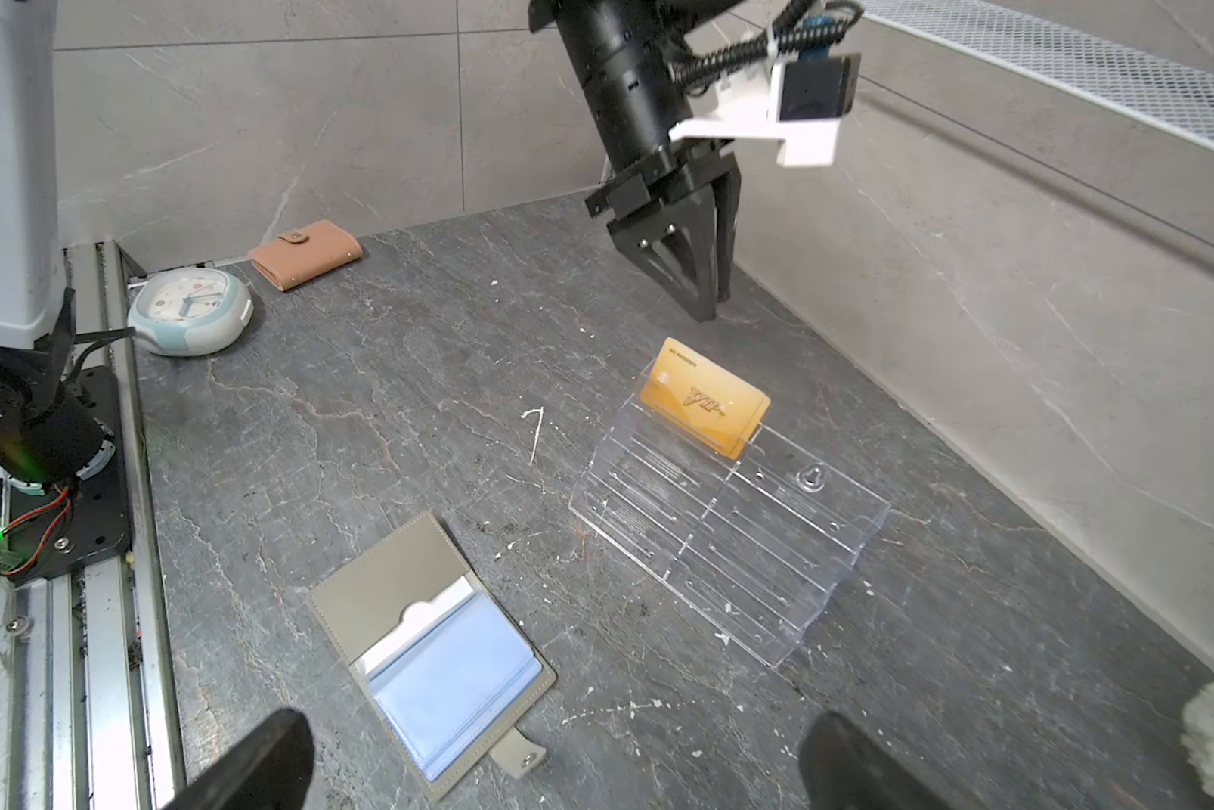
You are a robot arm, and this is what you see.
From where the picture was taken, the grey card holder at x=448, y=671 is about 34.9 centimetres away.
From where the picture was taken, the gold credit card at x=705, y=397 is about 40.7 centimetres away.
